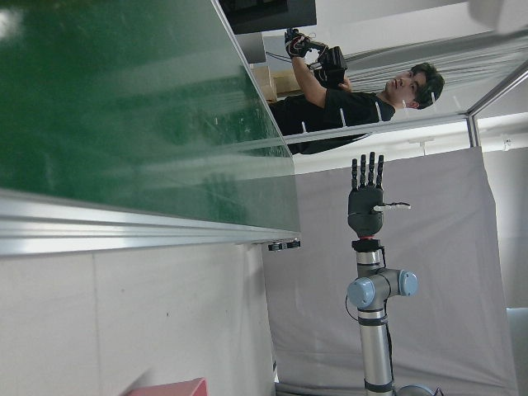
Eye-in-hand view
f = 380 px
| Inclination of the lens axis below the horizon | 9 degrees |
